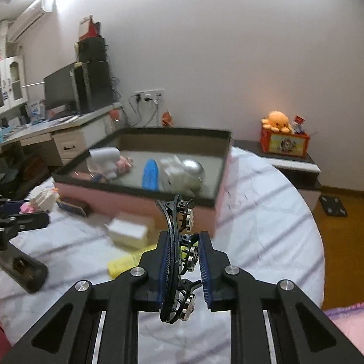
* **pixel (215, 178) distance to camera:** 31.7 cm.
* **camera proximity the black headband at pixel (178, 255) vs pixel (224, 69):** The black headband at pixel (178, 255).
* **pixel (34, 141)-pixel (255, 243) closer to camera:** Pixel (255, 243).
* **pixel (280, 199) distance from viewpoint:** 25.7 cm.
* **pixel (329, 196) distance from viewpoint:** 126.1 cm.
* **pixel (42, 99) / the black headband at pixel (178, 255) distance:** 236.8 cm.
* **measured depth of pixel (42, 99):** 149.5 cm.
